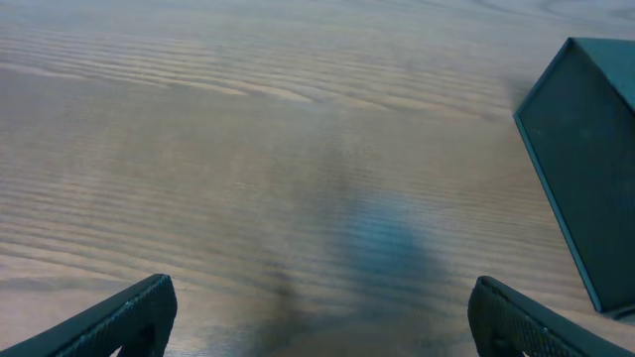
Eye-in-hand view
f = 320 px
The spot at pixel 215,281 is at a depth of 20.0 cm.
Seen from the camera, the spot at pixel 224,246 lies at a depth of 21.4 cm.
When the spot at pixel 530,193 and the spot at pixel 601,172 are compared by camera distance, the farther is the spot at pixel 530,193.
